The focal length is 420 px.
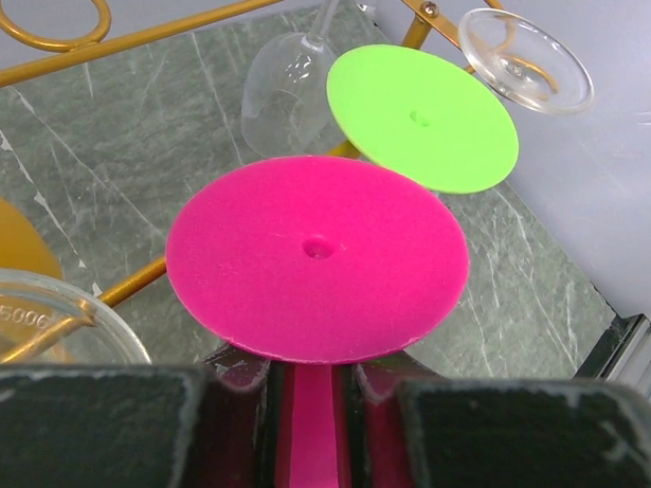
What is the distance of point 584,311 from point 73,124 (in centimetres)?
74.2

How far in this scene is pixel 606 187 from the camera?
0.615 metres

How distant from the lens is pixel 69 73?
1.614ft

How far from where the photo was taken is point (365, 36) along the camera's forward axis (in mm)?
723

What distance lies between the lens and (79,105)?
1.574 ft

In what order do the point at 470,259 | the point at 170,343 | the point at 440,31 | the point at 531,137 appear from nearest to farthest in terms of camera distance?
the point at 440,31 → the point at 170,343 → the point at 470,259 → the point at 531,137

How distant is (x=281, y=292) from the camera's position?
0.088 meters

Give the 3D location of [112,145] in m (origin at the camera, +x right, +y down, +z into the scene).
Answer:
(-0.246, -0.114, 0.474)

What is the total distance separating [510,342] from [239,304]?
552mm

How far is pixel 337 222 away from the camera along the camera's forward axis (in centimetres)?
10.4

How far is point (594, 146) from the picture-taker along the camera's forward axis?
1.978 ft

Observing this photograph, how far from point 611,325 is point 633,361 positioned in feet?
0.188

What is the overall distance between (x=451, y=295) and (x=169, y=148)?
0.479 meters

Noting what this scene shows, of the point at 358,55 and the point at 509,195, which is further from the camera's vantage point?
the point at 509,195

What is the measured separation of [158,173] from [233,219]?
421 millimetres

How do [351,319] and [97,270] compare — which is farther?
[97,270]

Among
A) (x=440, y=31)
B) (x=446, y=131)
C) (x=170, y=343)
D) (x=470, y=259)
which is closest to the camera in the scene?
(x=446, y=131)

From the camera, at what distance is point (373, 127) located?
0.470ft

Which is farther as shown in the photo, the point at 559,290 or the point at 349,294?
the point at 559,290

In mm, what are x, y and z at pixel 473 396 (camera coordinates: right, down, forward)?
(12, 13, 35)

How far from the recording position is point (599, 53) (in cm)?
55.0

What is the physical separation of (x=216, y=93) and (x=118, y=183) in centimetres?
18.8

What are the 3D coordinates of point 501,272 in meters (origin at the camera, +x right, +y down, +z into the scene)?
(0.254, 0.041, 0.600)
